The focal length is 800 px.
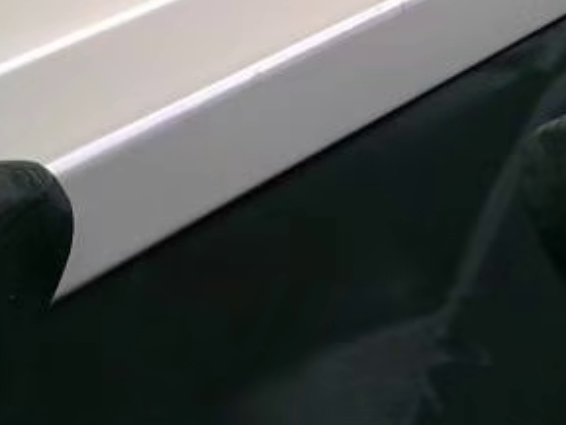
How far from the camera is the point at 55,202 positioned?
0.093 metres

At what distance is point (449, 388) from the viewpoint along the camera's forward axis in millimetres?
158

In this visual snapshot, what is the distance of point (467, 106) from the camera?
22.3 centimetres

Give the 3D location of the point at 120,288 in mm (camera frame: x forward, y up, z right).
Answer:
(178, -17, -36)

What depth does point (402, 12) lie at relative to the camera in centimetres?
18.9

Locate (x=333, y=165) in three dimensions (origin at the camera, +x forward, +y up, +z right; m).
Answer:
(0.206, 0.012, 0.013)

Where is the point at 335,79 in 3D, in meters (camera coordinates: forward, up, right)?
(0.188, 0.032, 0.012)

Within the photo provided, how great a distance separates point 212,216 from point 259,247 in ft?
0.050

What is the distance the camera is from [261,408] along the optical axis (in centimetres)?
15.8

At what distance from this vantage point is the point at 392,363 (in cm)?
16.3

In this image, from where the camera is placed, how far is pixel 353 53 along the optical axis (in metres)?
0.186

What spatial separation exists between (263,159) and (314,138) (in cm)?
1.5

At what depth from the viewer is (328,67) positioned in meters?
0.183

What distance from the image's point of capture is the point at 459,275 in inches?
7.00
